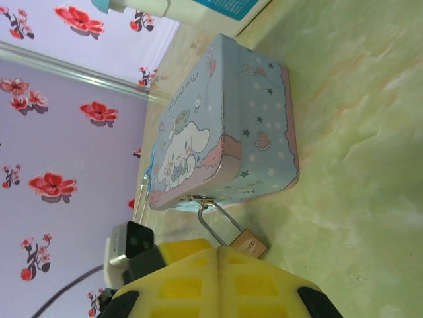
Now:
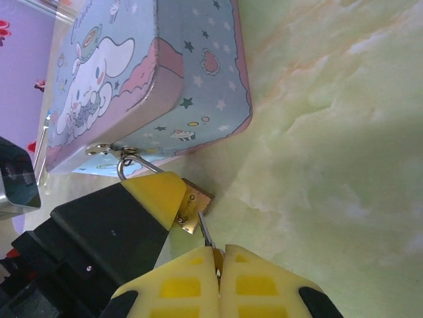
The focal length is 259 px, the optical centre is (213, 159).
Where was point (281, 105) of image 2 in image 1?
[336, 138]
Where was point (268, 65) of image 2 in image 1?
[321, 110]
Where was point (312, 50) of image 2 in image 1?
[355, 93]
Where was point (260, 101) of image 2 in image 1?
[318, 138]
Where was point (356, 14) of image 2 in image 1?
[386, 61]
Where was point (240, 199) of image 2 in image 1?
[312, 221]
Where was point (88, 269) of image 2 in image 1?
hidden
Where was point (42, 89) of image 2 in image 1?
[138, 155]
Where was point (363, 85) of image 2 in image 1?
[401, 113]
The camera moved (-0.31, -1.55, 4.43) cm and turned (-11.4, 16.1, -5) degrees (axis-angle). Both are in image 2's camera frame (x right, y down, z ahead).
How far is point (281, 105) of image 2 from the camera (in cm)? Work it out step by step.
Match in image 1: (336, 138)
Lens distortion: small
Without the rotation = (336, 138) rotated by (11.4, -16.1, 5) degrees = (261, 96)
Parallax in x = 261 - 281 = -20 px
Pixels from centre = 261 - 213 = 48 px
Depth = (focal length × move right - pixels from centre × move ahead) / parallax = (259 × (-0.31) - 48 × 4.43) / (-20) = (-80.29 - 212.64) / (-20) = -292.93 / (-20) = 14.6 cm
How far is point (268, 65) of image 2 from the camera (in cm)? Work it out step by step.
Match in image 1: (321, 110)
Lens distortion: small
Without the rotation = (321, 110) rotated by (11.4, -16.1, 5) degrees = (252, 66)
Parallax in x = 252 - 268 = -16 px
Pixels from centre = 252 - 213 = 39 px
Depth = (focal length × move right - pixels from centre × move ahead) / parallax = (259 × (-0.31) - 39 × 4.43) / (-16) = (-80.29 - 172.77) / (-16) = -253.06 / (-16) = 15.8 cm
